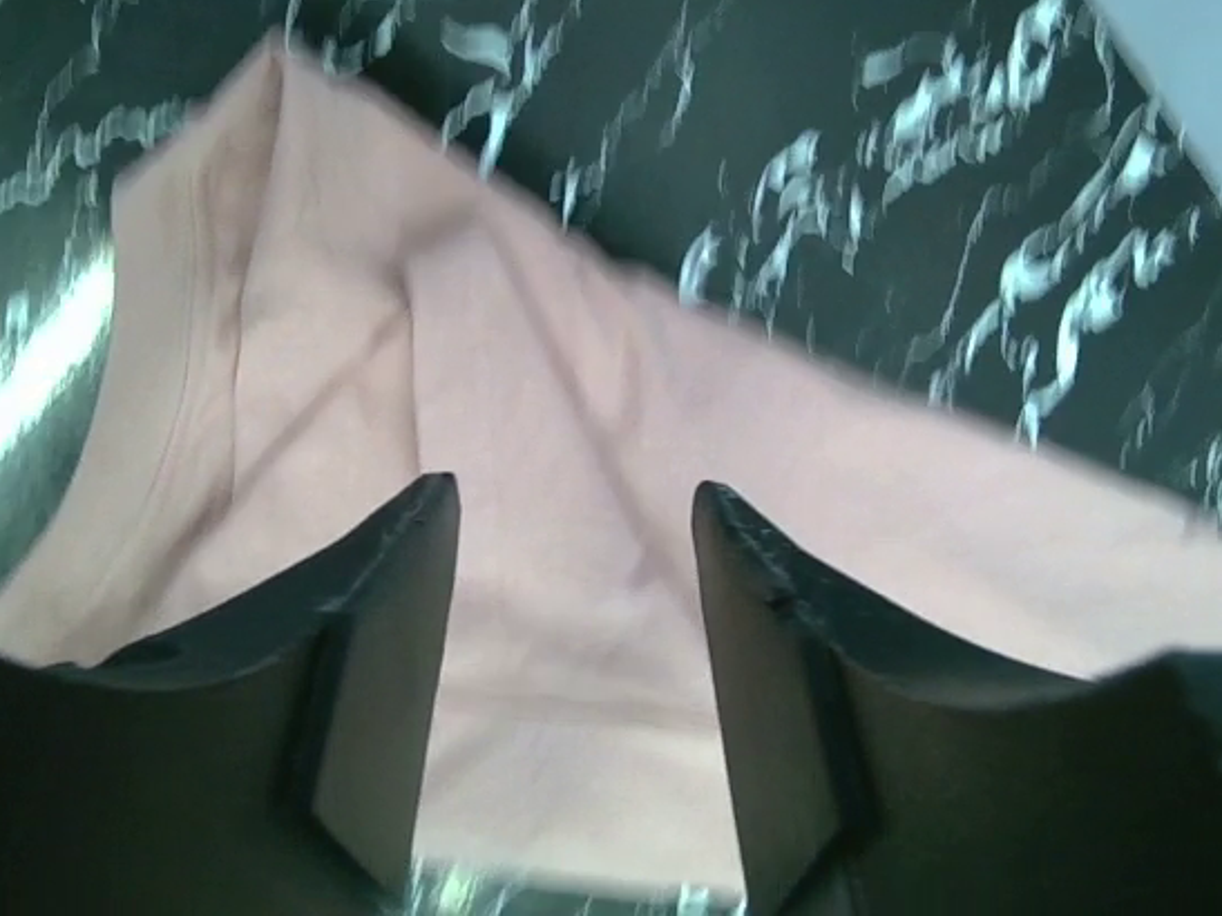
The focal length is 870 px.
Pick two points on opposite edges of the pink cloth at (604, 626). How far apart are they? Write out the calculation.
Physical size ≈ 22.4 cm
Edges: (488, 866), (749, 329)
Apparent size = √((749 - 488)² + (866 - 329)²) = 597 px
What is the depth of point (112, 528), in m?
0.272
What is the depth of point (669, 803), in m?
0.342
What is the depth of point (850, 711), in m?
0.065
